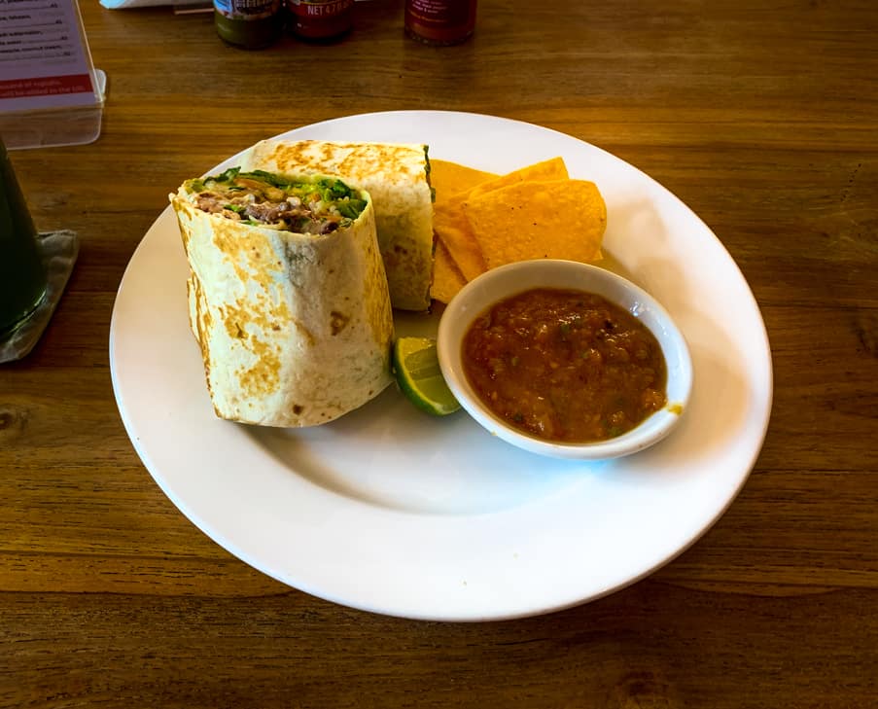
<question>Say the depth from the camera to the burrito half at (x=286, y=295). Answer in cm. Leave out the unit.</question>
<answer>43.0</answer>
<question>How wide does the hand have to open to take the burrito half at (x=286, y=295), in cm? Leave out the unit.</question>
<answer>7.6</answer>
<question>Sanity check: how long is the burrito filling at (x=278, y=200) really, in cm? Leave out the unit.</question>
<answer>6.8</answer>
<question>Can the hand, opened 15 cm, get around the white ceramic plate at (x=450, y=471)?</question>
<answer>Nope.</answer>
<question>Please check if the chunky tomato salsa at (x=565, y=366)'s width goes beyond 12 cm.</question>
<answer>Nope.</answer>
